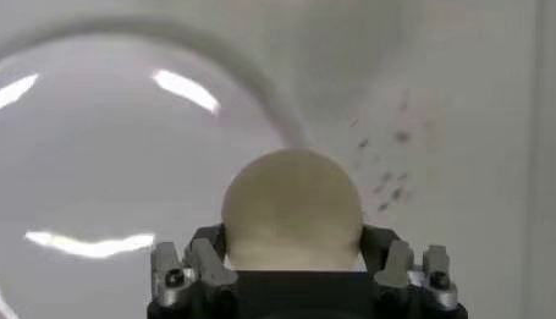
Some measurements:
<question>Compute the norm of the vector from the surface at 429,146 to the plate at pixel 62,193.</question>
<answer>340 millimetres</answer>
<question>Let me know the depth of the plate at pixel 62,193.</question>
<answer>333 millimetres</answer>
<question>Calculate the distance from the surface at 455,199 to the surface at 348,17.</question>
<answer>211 millimetres</answer>
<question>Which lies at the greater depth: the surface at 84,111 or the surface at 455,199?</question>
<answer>the surface at 455,199</answer>
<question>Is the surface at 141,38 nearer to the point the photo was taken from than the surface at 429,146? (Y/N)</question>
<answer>Y</answer>
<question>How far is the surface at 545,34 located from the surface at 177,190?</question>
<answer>408 millimetres</answer>
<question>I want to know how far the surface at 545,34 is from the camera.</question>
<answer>416 millimetres</answer>
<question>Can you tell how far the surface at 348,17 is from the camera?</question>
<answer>375 millimetres</answer>
